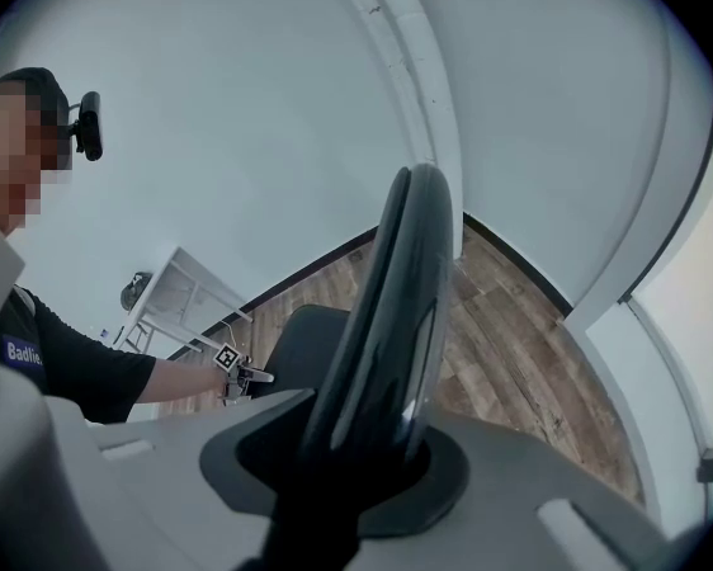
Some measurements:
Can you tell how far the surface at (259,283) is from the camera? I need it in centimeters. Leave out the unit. 137.5
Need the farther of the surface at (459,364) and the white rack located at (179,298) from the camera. white rack located at (179,298)
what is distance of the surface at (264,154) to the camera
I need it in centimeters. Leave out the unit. 82.0
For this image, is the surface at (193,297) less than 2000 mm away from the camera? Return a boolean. true
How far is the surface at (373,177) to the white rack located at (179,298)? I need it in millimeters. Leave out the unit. 1448
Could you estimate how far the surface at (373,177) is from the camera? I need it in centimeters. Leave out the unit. 108.3
